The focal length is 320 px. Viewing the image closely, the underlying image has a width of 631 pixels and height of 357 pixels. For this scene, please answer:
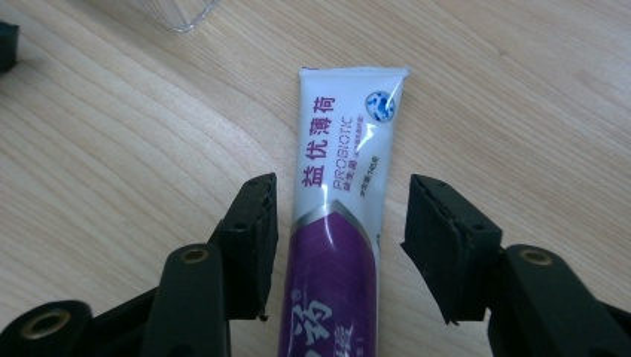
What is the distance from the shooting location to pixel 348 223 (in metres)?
0.112

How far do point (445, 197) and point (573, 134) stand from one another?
0.334ft

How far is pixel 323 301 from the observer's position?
0.337 feet

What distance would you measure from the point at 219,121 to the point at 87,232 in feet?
0.228

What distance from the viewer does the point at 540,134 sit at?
0.141m

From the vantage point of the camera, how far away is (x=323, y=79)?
5.15 inches

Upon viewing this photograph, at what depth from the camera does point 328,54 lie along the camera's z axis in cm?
14.8

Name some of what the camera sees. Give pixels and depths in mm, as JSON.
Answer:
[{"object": "toothpaste tube", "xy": [338, 216], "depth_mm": 112}]

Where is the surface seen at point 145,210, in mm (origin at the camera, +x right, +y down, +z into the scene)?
(-69, 13, 131)

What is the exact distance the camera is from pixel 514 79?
5.77 inches

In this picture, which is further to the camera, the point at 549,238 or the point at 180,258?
the point at 549,238

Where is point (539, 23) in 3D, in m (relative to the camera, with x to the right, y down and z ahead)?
(0.107, -0.074, 0.153)

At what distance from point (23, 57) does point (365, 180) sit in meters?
0.163

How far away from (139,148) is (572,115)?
0.190 m

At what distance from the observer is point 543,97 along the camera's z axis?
0.476 ft

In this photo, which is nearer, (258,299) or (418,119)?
(258,299)

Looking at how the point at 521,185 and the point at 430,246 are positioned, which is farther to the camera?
the point at 521,185

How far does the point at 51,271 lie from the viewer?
0.125m
